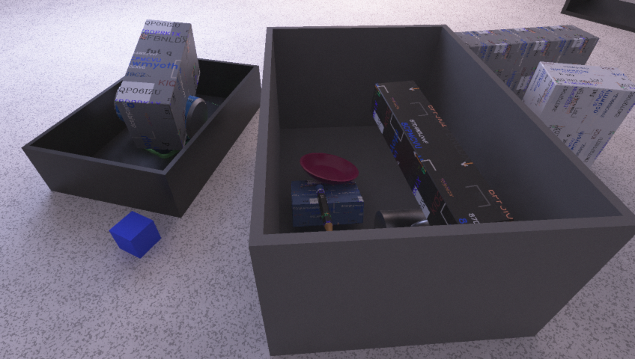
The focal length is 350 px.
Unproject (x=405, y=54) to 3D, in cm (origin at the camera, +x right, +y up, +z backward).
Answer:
(13.3, 18.8, -53.0)

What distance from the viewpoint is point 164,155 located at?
0.534m

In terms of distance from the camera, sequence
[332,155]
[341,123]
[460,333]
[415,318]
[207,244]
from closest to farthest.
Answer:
[415,318]
[460,333]
[207,244]
[332,155]
[341,123]

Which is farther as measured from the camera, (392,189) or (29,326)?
(392,189)

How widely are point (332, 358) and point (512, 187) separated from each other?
24.6 cm

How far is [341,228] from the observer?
1.449ft

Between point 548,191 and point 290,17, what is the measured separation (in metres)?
0.915

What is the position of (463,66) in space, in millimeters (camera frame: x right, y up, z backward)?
(186, 145, -450)

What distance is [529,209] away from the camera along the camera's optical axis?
334 mm

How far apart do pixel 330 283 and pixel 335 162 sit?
257 millimetres

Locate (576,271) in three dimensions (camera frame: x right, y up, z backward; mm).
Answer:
(197, -70, -267)

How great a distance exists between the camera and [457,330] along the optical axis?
32.3 cm

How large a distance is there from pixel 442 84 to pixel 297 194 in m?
0.275

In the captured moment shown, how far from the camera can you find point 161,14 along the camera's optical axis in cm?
103.5

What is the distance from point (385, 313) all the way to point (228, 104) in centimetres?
37.9

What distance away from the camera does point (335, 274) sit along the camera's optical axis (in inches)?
9.61

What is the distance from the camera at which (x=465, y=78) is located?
0.445 meters

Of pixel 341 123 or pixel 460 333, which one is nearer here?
pixel 460 333

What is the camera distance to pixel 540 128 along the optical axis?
315 mm

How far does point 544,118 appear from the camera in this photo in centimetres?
42.3

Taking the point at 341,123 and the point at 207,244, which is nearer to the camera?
the point at 207,244

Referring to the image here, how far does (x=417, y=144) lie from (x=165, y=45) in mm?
383

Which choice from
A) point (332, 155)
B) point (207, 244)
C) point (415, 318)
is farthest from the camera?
point (332, 155)
